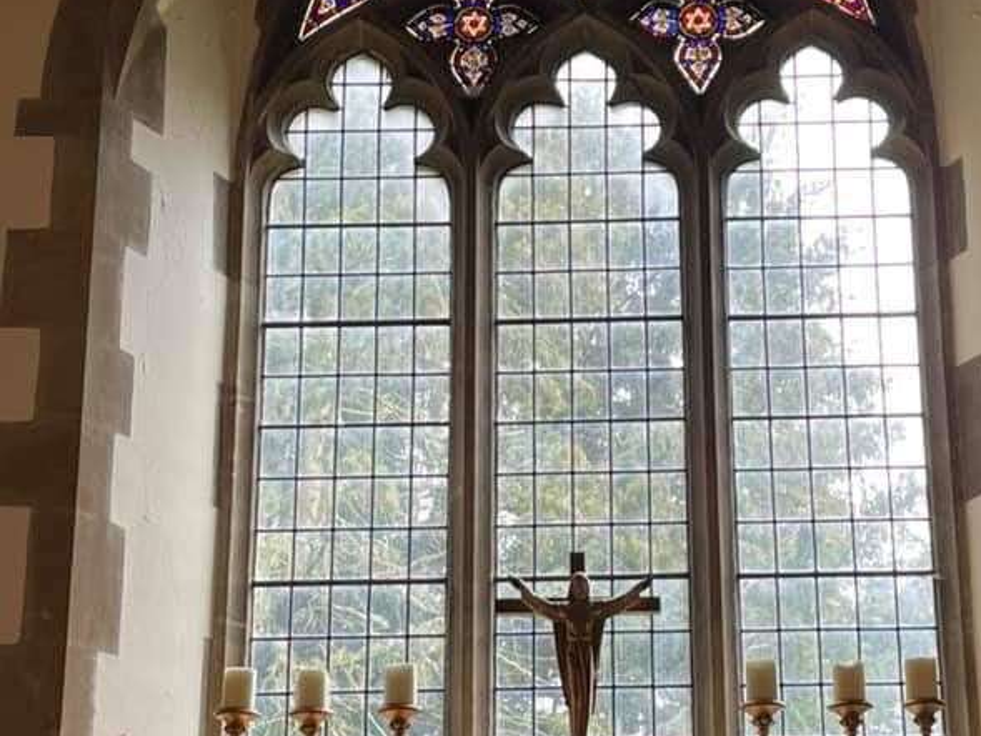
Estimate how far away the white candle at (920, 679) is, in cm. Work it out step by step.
Edges: (921, 656), (921, 706)
Real span ≈ 18.6 cm
Span in the image = 706 - 656 = 50 px
Focal length ≈ 2360 px
Distance from the camera = focal length × real span / span in the image = 2360 × 18.6 / 50 = 877.9 cm
